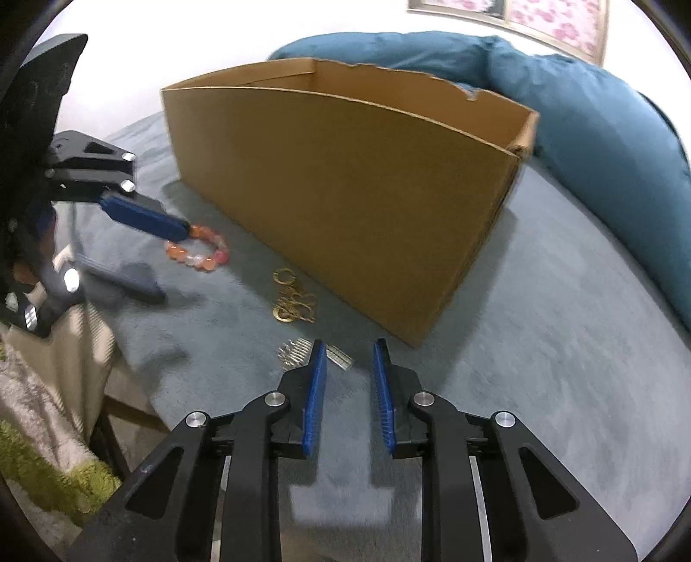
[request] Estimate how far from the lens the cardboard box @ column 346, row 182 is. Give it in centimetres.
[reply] 9.1 centimetres.
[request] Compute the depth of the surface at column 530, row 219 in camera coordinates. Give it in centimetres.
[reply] 23.2 centimetres.
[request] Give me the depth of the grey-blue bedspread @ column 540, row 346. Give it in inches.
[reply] 5.6 inches.
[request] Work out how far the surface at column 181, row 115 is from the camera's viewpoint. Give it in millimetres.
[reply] 143 millimetres.
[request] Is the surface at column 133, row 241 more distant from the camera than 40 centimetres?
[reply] No.
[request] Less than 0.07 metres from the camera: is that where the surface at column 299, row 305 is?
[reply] No.
